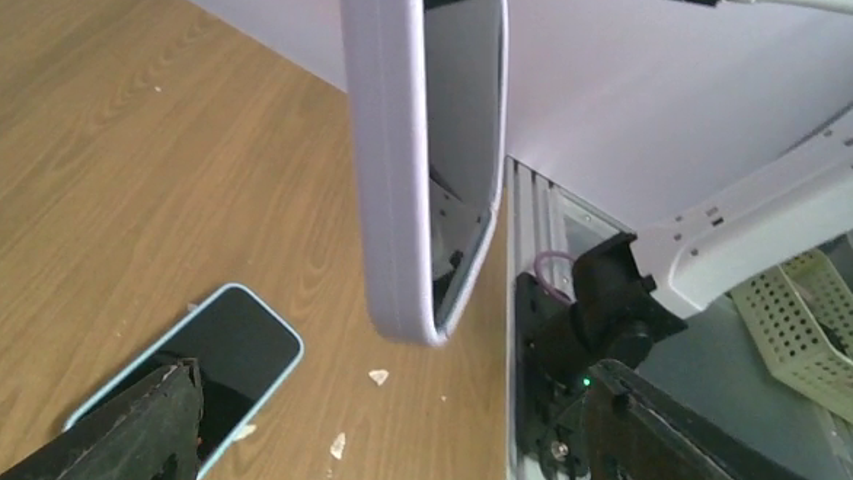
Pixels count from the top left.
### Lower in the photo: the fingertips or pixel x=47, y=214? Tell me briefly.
In the photo, the fingertips appear lower than pixel x=47, y=214.

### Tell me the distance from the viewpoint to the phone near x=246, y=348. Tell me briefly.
38.4 cm.

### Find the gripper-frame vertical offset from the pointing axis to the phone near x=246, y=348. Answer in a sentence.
You'd move 18.7 cm down.

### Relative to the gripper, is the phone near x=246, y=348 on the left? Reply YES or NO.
YES

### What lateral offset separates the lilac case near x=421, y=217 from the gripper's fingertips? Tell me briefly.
Just about 0.5 cm right.

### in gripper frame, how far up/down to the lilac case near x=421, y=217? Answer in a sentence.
Shift 3.1 cm up.

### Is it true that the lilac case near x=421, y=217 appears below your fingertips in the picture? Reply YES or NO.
NO.

